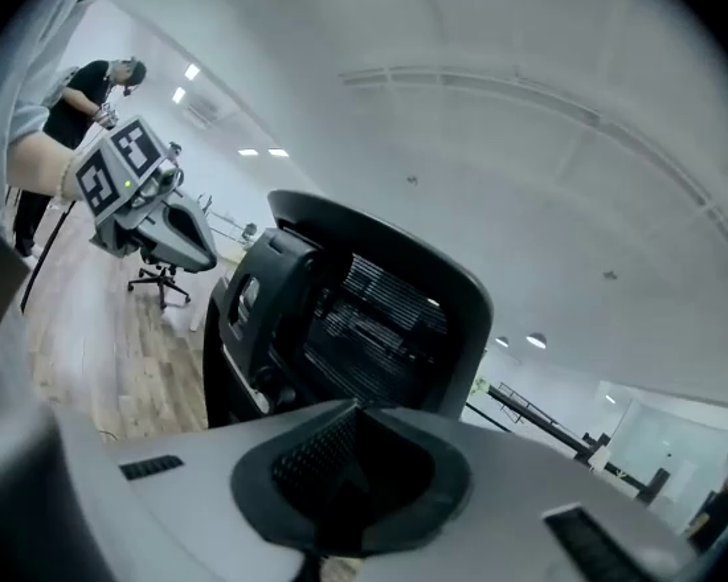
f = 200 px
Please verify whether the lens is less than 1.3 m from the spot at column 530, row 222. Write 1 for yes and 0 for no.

0

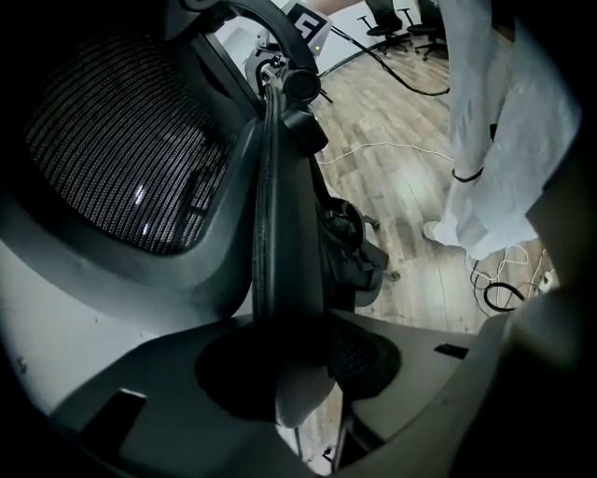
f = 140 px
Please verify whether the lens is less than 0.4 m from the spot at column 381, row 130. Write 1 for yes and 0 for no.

0

